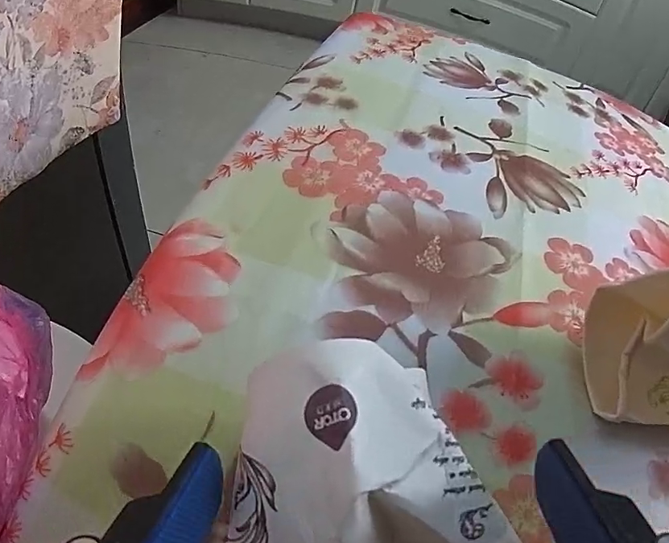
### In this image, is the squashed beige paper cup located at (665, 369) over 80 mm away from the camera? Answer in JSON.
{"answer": true}

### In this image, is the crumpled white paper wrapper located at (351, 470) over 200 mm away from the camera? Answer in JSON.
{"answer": false}

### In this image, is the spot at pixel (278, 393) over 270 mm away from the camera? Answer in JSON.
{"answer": false}

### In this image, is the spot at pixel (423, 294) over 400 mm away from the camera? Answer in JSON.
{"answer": false}

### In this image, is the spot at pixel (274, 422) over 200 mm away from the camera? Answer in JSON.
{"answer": false}

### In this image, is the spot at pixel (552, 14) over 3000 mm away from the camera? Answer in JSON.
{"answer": false}

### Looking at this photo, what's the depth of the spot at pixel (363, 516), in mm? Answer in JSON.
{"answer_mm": 98}

